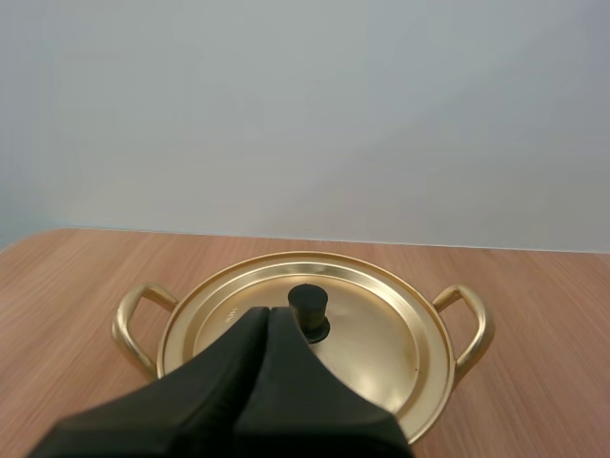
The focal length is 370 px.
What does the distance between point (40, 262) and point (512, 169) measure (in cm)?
51.6

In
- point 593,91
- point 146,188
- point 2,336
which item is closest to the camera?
point 2,336

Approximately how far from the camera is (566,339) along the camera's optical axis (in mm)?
316

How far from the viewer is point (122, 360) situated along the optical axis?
283 millimetres

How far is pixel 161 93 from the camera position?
0.370 metres

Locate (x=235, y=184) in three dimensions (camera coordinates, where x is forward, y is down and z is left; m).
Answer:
(0.420, -0.049, 0.086)

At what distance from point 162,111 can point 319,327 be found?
0.955 ft

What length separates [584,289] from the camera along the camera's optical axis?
378mm

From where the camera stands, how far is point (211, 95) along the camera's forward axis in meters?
0.370

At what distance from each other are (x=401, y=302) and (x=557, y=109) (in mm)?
274

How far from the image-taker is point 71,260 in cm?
39.8

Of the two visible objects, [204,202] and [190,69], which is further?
[204,202]

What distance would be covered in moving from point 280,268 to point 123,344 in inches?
4.64

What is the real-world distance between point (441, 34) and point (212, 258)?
1.045 ft

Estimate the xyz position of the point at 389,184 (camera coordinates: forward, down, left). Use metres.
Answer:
(0.413, -0.048, -0.086)

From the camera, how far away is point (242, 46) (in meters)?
0.345

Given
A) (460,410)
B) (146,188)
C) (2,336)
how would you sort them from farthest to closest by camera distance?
(146,188) → (2,336) → (460,410)

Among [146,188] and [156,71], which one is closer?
[156,71]

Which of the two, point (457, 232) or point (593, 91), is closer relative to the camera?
point (593, 91)

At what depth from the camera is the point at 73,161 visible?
414 mm

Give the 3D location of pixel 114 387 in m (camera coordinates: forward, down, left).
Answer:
(0.261, 0.114, 0.140)

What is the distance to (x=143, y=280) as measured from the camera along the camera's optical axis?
37.0 cm

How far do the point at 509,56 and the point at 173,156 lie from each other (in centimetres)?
35.1
